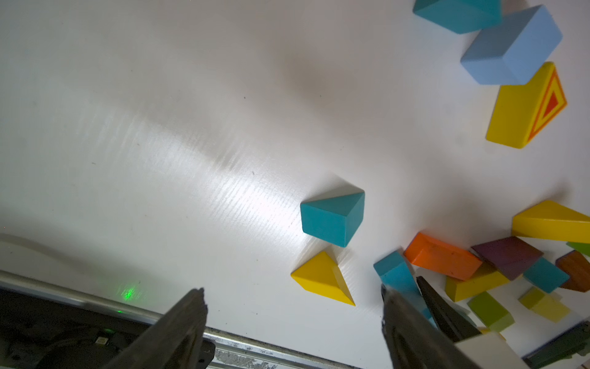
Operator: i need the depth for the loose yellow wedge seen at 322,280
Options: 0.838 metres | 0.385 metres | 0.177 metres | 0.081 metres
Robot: 0.177 metres
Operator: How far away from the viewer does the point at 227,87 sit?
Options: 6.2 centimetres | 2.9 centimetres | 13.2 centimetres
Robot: 13.2 centimetres
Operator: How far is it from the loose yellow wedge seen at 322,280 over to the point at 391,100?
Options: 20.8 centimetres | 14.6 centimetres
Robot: 14.6 centimetres
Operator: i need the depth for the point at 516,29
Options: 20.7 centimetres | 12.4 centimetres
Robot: 12.4 centimetres
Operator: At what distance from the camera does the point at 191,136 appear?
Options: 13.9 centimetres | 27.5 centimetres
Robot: 13.9 centimetres
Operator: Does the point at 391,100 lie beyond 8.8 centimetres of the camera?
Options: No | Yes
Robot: Yes
